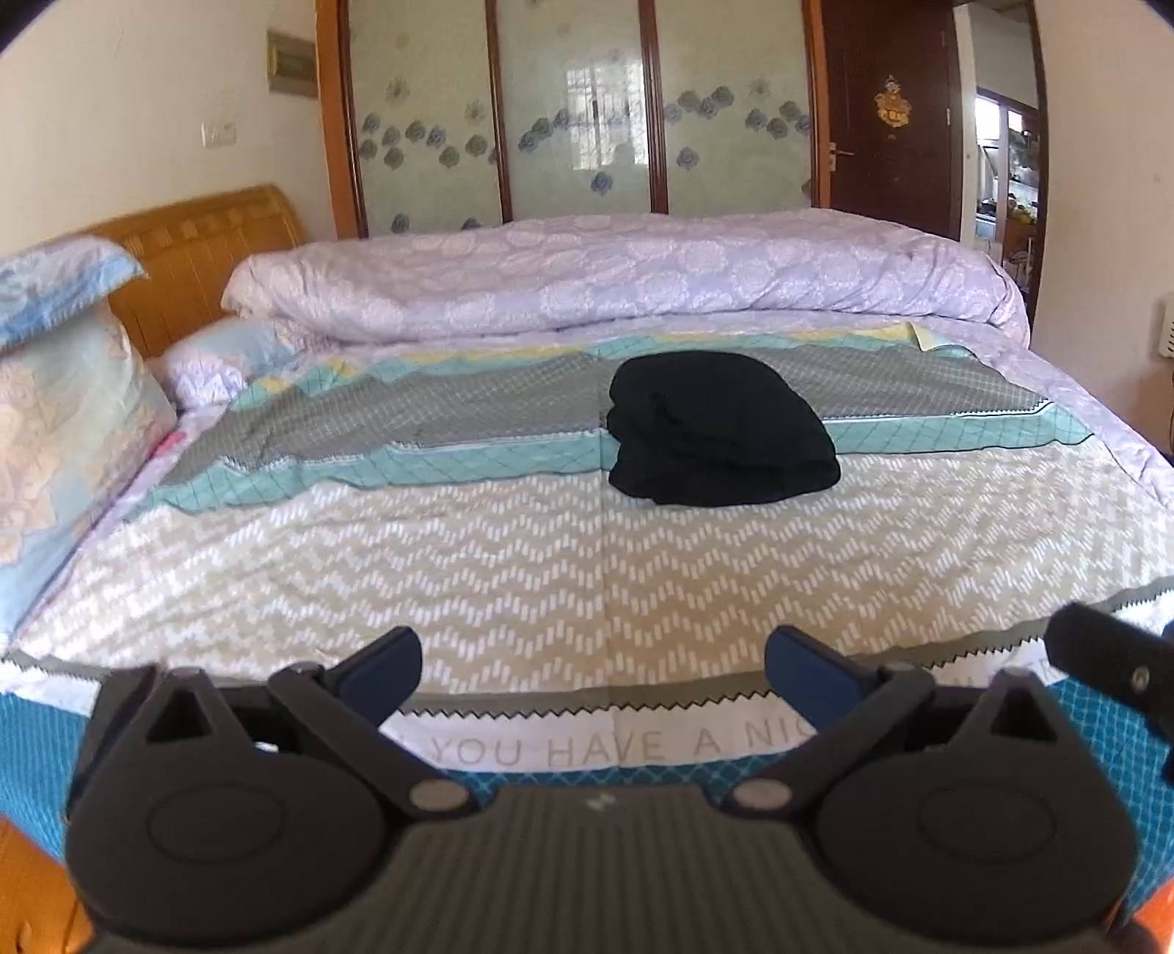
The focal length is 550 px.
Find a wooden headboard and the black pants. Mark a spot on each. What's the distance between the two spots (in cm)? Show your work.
Wooden headboard: at (199, 250), depth ≈ 109.8 cm
Black pants: at (716, 434), depth ≈ 48.4 cm
Offset in the image plane ≈ 138.5 cm
Depth offset = 109.8 - 48.4 = 61.4 cm
Straight-line distance = sqrt(offset in the image plane^2 + depth offset^2) = sqrt(138.5^2 + 61.4^2) = 151.5 cm
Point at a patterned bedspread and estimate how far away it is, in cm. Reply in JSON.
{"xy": [514, 558], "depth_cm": 45.6}
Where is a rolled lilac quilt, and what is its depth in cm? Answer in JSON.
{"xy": [624, 272], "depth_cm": 105.1}
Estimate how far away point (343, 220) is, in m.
2.024
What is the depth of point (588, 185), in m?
2.023
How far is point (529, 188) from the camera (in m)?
2.038
